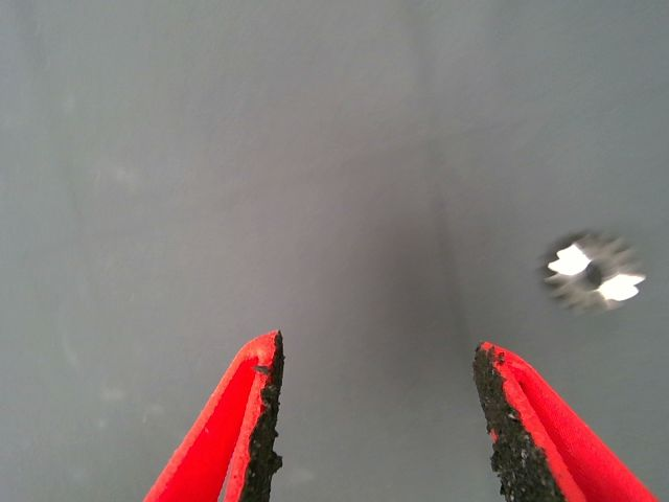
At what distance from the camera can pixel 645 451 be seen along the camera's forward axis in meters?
0.258

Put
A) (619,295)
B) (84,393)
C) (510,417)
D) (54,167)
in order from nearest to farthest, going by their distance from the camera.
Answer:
(510,417)
(619,295)
(54,167)
(84,393)

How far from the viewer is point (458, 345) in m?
0.268

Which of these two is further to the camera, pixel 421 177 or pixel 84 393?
pixel 84 393

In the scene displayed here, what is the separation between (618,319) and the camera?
24.7cm

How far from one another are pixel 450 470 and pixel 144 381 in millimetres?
242

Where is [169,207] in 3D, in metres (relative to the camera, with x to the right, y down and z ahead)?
(-0.125, -0.035, 0.296)

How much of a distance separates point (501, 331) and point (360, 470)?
0.145 metres

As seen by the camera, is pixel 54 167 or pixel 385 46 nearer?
pixel 385 46

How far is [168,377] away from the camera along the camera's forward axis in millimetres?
319

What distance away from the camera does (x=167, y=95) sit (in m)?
0.282

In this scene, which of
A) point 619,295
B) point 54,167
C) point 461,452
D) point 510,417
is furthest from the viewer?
point 54,167

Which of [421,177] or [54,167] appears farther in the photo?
[54,167]

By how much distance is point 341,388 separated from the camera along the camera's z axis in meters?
0.290

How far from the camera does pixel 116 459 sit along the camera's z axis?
34.2 cm

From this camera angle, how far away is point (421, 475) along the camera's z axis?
288 mm

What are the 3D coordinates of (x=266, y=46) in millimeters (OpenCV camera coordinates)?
(-49, -137, 265)

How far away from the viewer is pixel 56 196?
1.025ft

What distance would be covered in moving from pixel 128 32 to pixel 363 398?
0.998 ft

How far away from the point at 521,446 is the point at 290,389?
247 millimetres

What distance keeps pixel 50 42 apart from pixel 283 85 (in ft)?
0.592

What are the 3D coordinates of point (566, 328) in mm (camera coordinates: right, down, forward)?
(141, 46, 254)

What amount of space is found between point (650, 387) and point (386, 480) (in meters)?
0.184
